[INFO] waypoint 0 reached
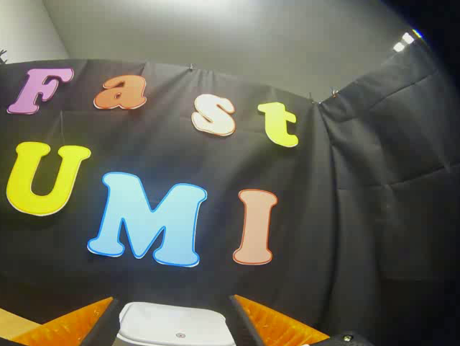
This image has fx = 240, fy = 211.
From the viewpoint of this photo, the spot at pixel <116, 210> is 24.0 in away.
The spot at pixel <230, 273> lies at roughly 27.1 in from the camera.
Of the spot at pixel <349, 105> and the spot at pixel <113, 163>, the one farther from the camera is the spot at pixel <349, 105>.
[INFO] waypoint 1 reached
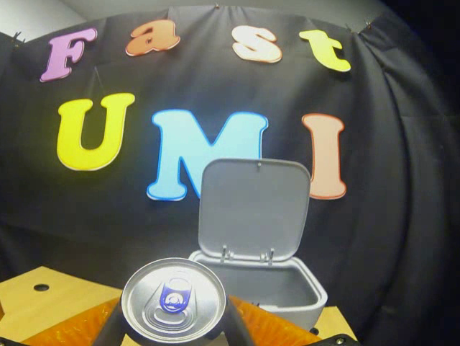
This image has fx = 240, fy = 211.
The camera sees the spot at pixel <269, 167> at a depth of 15.1 in.
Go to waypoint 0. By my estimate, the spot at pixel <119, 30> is 43.8 in from the camera.
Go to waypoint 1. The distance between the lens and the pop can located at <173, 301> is 4.2 in.
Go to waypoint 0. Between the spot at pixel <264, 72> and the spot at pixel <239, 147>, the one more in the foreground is the spot at pixel <239, 147>.
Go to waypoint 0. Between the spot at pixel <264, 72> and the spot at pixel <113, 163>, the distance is 43.4 in.
